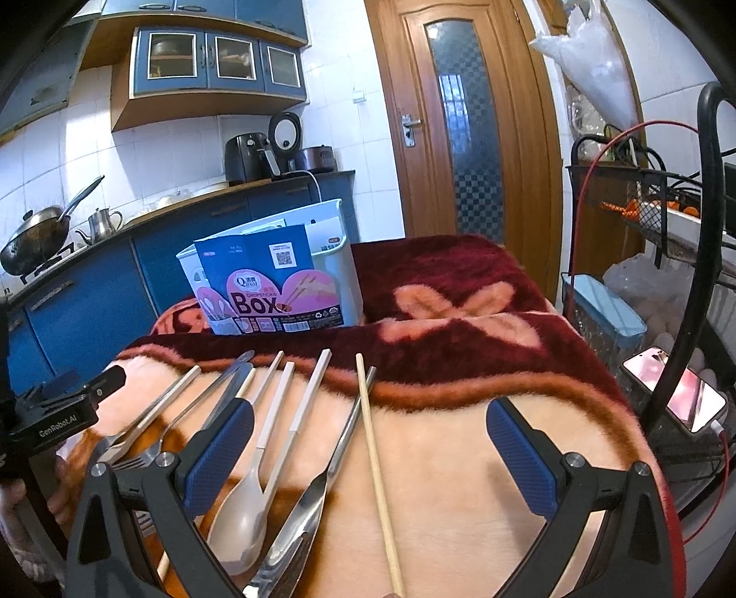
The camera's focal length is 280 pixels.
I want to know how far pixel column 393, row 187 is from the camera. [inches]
56.3 inches.
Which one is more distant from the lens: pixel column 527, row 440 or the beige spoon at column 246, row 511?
The beige spoon at column 246, row 511.
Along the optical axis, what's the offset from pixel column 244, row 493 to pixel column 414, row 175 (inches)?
47.2 inches.
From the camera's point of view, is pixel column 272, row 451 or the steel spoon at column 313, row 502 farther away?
Pixel column 272, row 451.
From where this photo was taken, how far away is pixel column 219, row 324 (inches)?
11.6 inches.
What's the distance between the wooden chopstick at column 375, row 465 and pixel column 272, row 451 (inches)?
2.5 inches.
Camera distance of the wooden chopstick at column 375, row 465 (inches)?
5.3 inches.
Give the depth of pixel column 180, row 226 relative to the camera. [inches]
26.7 inches.
